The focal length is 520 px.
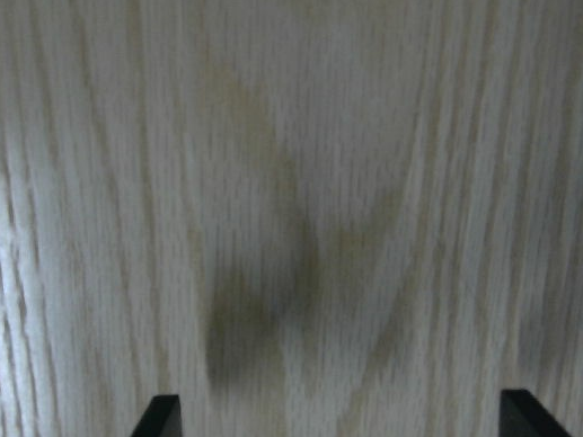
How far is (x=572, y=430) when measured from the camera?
191 mm

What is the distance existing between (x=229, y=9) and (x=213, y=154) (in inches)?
1.73

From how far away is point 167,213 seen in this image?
0.169 m

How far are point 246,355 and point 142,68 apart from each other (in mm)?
100

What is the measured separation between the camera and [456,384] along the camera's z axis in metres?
0.185

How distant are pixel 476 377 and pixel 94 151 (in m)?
0.150

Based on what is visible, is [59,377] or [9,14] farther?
[59,377]

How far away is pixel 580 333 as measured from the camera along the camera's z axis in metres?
0.182

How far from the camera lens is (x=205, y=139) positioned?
0.165m

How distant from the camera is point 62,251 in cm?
17.0

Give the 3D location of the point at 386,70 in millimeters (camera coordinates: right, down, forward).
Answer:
(30, -46, 163)

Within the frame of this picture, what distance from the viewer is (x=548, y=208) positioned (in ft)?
0.568

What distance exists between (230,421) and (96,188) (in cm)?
9.3

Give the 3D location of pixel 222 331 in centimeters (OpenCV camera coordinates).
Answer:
(-2.3, 3.8, 17.8)

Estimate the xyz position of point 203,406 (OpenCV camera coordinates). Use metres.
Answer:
(-0.031, 0.065, 0.183)

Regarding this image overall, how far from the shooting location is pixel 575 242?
175 mm

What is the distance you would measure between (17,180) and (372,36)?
0.120 m

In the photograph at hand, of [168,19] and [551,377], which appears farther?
[551,377]

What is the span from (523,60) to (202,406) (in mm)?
157

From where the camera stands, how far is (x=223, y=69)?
16.1cm
